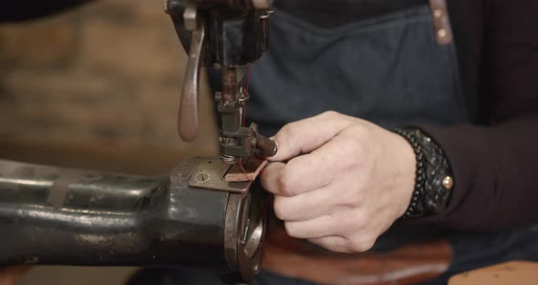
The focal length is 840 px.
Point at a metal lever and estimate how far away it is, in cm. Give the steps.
Pixel: (191, 82)
Opposite edges: (186, 141), (195, 10)
Size in pixels = sqrt((195 - 186)**2 + (141 - 10)**2) = 131 px
Physical size ~ 8.0 cm
Distance from the camera = focal length * physical size / size in pixels = 840 * 8.0 / 131 = 51.3 cm
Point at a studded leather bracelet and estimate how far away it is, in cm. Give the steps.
Pixel: (428, 175)
Opposite edges: (420, 130), (433, 214)
Size in pixels = sqrt((433 - 420)**2 + (214 - 130)**2) = 85 px
Physical size ~ 6.4 cm
Distance from the camera = focal length * physical size / size in pixels = 840 * 6.4 / 85 = 63.2 cm
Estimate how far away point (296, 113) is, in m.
0.77
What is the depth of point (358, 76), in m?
0.74
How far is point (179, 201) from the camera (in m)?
0.58
